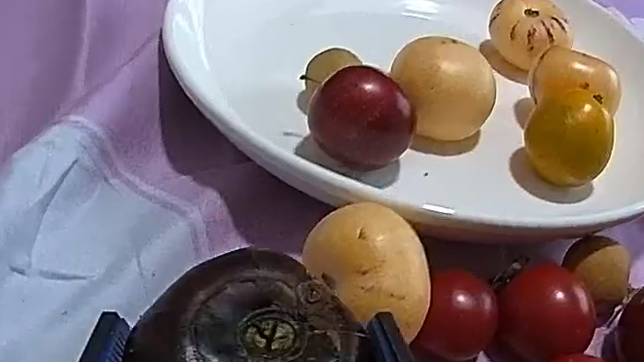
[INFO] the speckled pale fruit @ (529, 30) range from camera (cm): 27
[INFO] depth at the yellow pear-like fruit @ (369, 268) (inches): 6
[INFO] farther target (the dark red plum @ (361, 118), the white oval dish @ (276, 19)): white oval dish
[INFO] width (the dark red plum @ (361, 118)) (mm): 38
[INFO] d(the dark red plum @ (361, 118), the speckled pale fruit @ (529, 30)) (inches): 5
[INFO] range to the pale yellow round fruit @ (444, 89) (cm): 22
